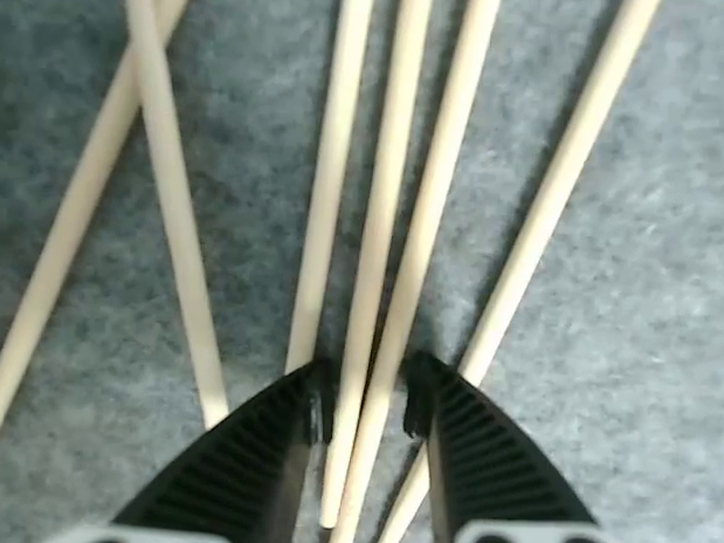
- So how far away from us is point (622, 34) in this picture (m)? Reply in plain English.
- Somewhere near 0.085 metres.
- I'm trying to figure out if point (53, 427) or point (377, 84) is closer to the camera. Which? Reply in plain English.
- Point (377, 84) is nearer the lens.
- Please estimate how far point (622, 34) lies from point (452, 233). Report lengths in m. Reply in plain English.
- My estimate is 0.042 metres.
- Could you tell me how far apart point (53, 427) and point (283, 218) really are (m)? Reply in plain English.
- Estimated: 0.068 metres.
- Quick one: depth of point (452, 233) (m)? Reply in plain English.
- Close to 0.097 metres.
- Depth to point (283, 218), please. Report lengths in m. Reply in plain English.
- Looks like 0.096 metres.
